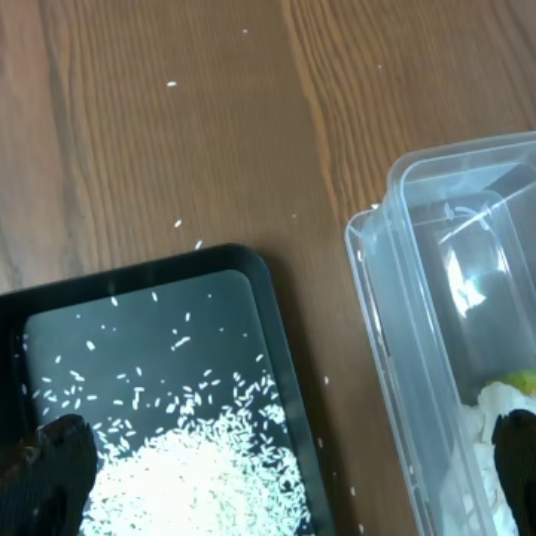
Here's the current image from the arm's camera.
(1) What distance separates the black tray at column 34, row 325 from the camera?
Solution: 32.5 centimetres
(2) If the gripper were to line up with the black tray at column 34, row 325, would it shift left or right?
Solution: left
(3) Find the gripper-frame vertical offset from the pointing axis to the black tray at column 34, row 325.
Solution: 10.5 centimetres down
